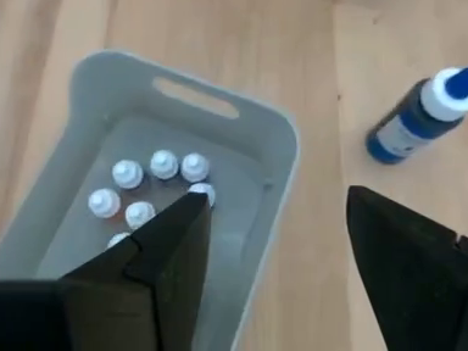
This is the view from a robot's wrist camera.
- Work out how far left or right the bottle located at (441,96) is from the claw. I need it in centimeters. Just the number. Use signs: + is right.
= +9.6
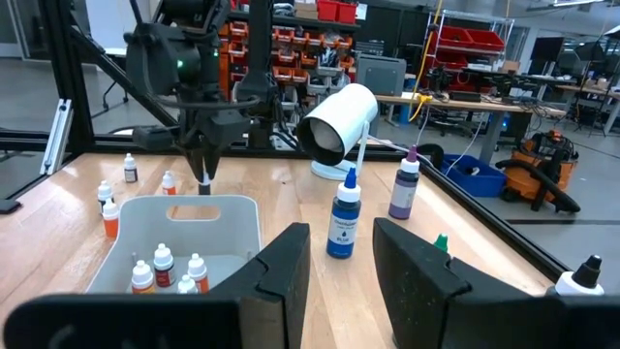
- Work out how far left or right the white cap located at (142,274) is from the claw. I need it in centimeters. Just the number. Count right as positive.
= -16.6
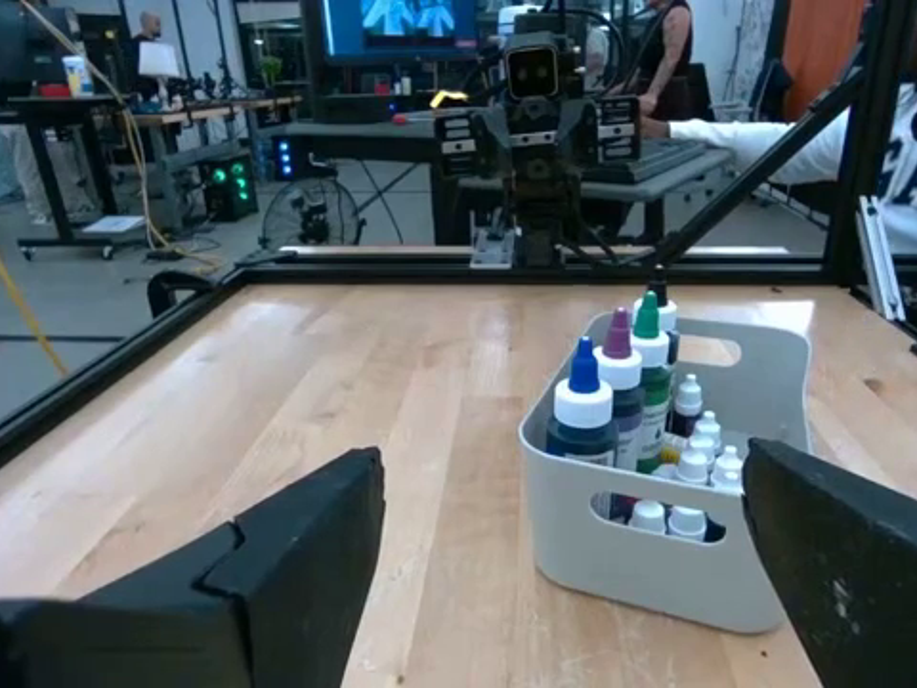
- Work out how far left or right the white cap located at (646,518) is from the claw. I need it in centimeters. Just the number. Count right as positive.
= +5.5
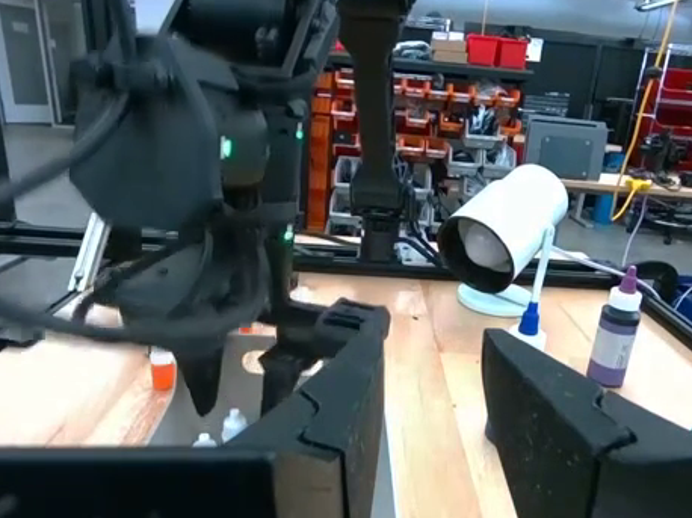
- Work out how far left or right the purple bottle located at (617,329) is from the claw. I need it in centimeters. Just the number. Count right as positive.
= +19.4
